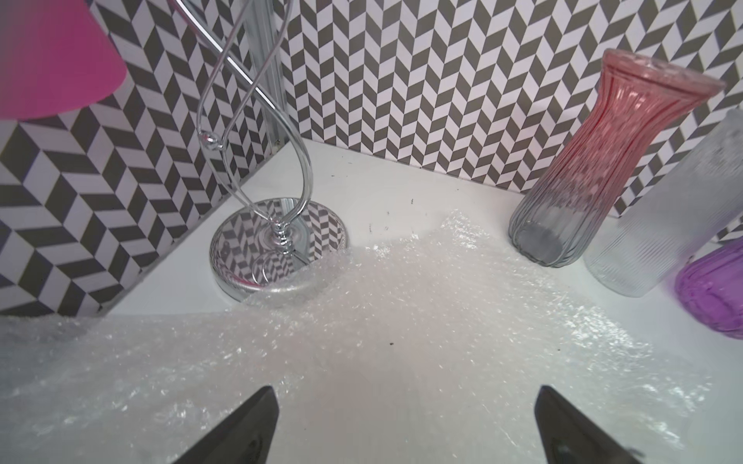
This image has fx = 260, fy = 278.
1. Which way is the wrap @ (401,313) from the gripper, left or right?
Right, as far as I can tell.
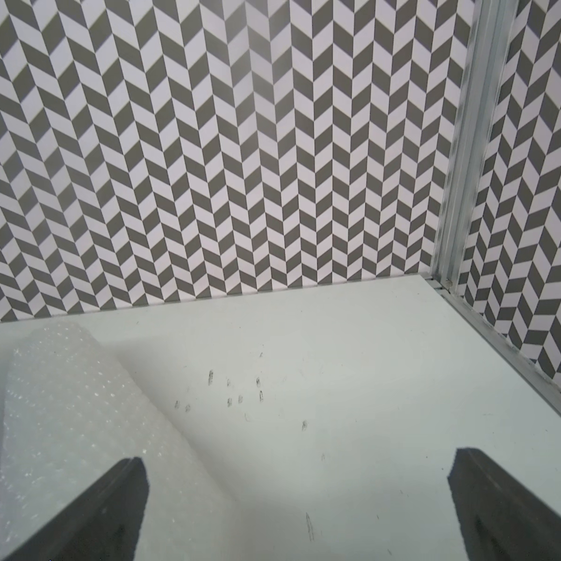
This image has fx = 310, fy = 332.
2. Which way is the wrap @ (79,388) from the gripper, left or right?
Left, as far as I can tell.
